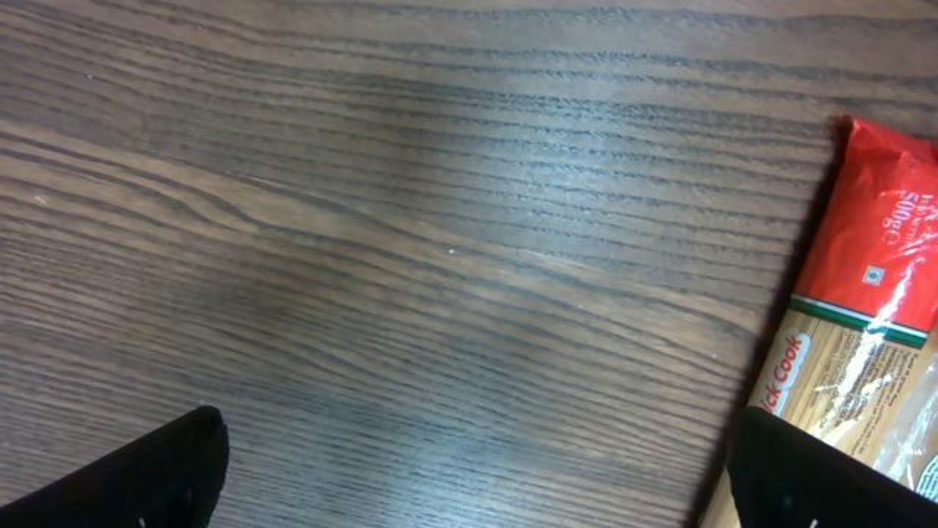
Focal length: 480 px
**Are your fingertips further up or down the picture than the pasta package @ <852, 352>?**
Down.

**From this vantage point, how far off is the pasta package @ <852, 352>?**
0.166 m.

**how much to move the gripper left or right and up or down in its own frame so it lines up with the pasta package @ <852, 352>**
0.135 m to the right / 0.028 m down.

